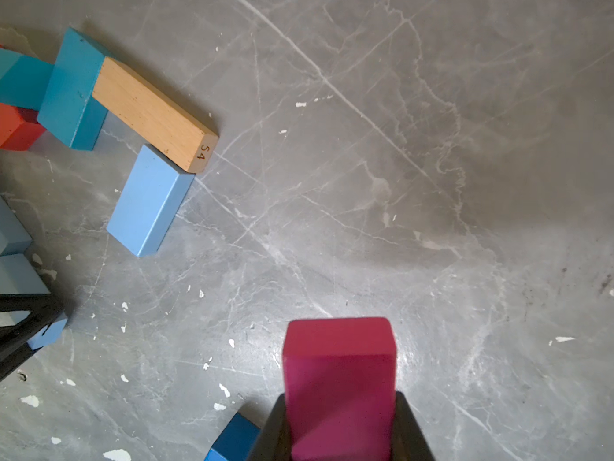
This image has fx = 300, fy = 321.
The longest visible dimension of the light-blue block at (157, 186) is 6.1 cm.
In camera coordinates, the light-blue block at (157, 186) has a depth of 18.1 cm.
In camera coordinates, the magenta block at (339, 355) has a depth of 7.1 cm.
